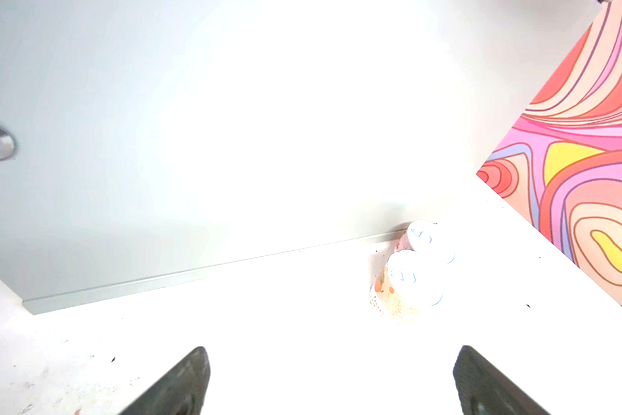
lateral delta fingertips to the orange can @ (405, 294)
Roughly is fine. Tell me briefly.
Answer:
From here, 0.09 m to the right.
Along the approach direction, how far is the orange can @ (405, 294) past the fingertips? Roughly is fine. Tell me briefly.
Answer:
0.16 m from the fingertips.
